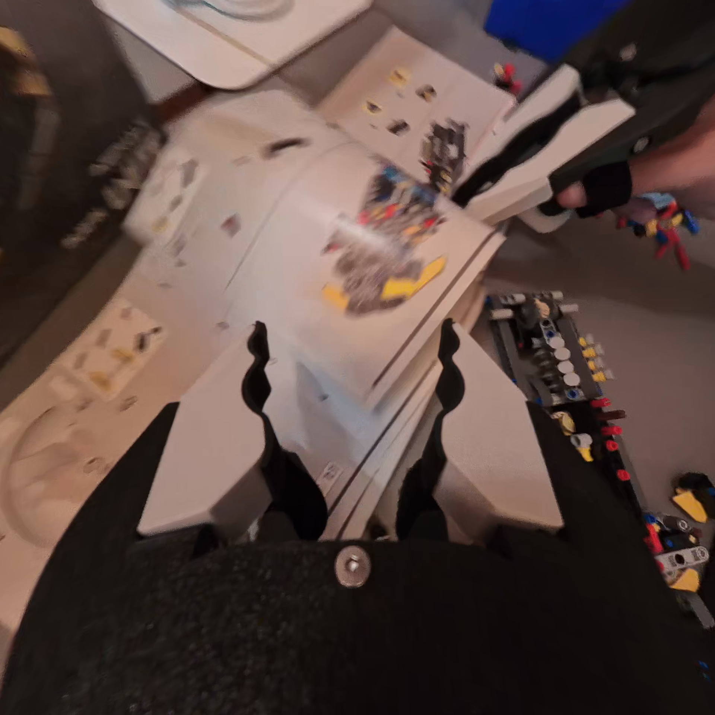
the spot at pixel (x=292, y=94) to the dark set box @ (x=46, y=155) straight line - 200 millimetres
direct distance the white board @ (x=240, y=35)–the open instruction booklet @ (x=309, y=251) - 257 millimetres
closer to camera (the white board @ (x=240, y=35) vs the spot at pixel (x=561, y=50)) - the white board @ (x=240, y=35)
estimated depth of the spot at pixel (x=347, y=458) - 179 millimetres
